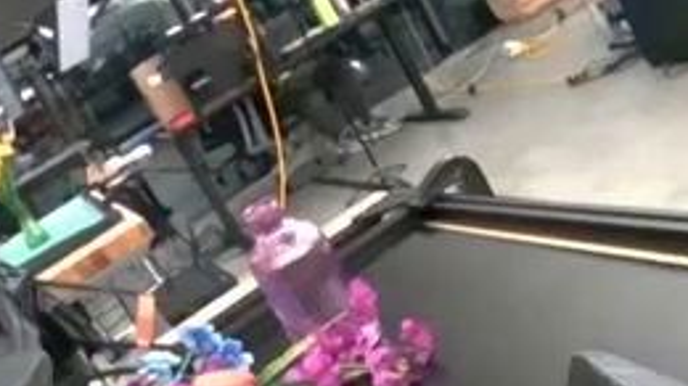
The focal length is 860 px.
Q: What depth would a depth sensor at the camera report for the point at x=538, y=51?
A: It's roughly 504.4 cm from the lens.
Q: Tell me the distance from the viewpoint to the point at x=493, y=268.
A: I'd say 67.5 cm.
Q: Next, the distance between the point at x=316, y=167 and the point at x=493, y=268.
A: Roughly 418.6 cm in a straight line.
